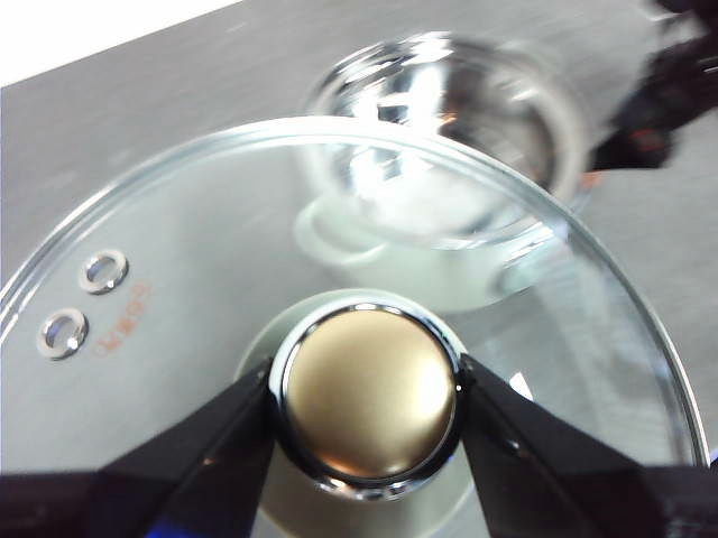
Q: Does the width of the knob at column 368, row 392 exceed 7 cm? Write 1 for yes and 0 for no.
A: 0
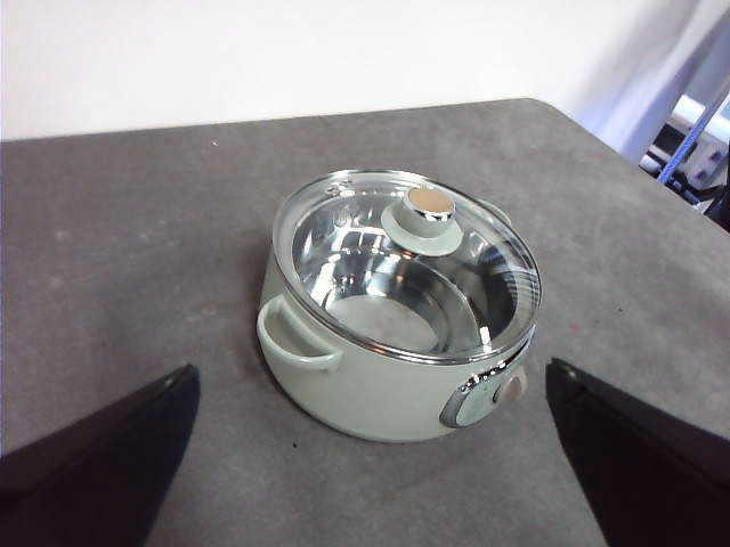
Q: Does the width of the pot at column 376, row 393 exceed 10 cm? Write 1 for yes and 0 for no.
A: 1
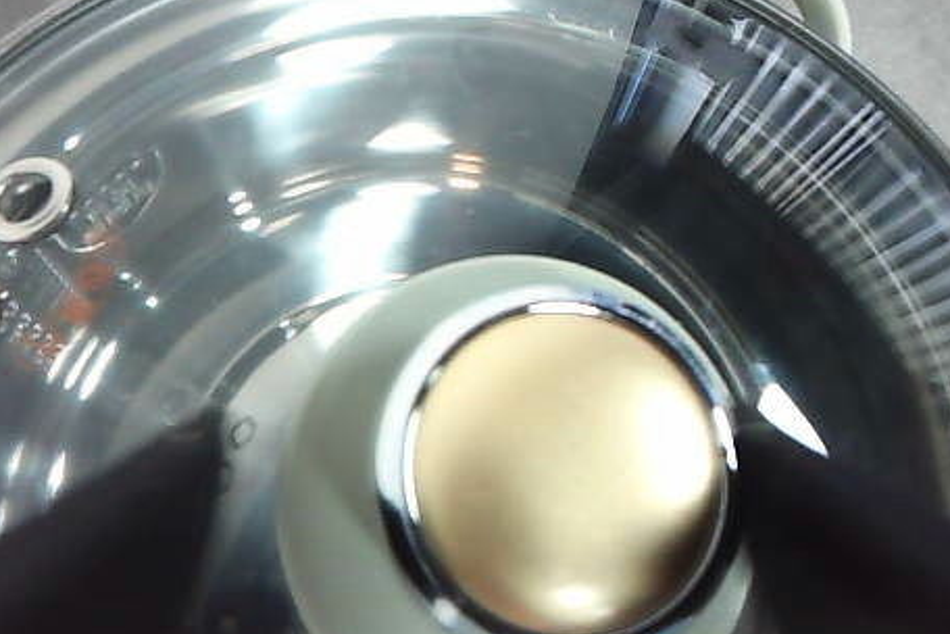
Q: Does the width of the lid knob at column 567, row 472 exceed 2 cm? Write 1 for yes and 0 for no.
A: 1
